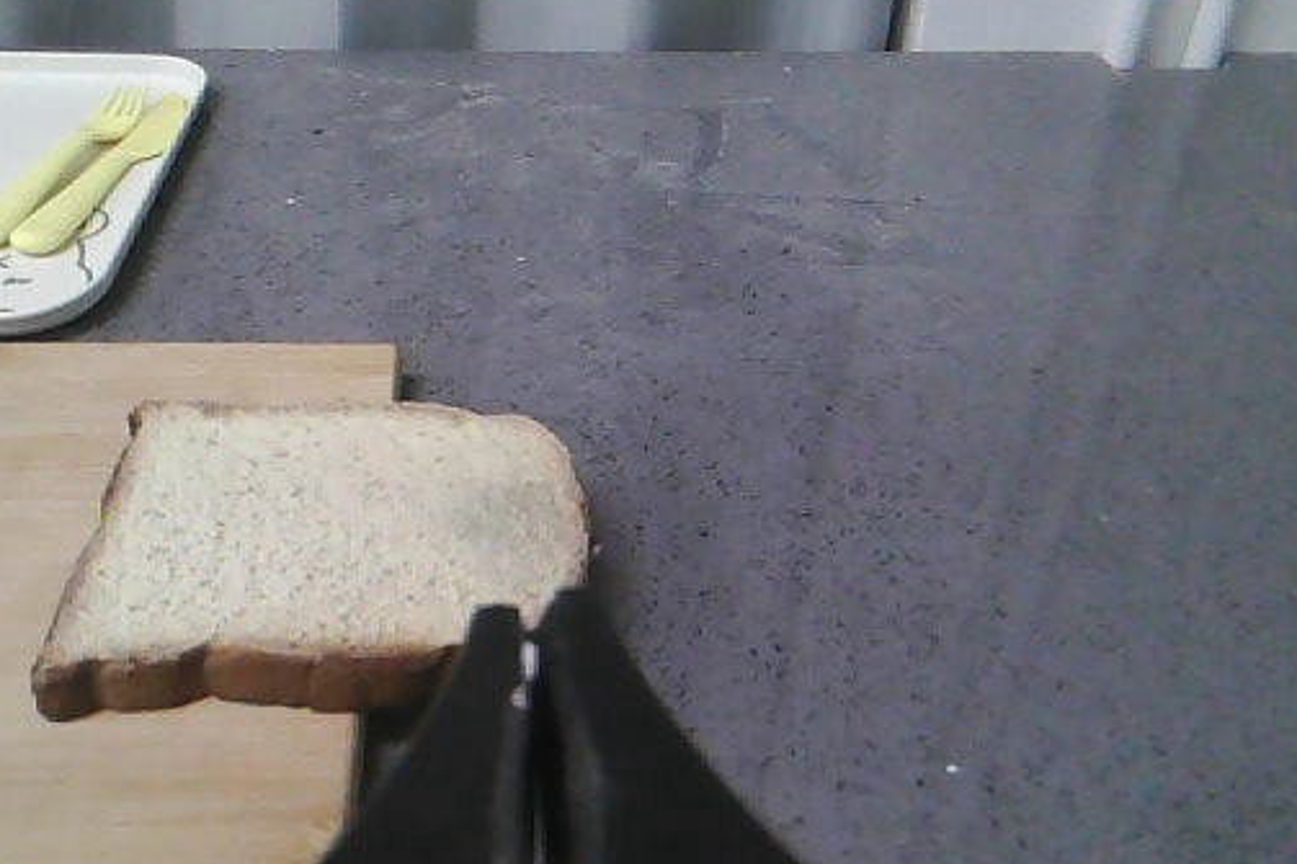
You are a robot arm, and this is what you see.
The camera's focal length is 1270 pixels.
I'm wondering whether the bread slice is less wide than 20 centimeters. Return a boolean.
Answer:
True
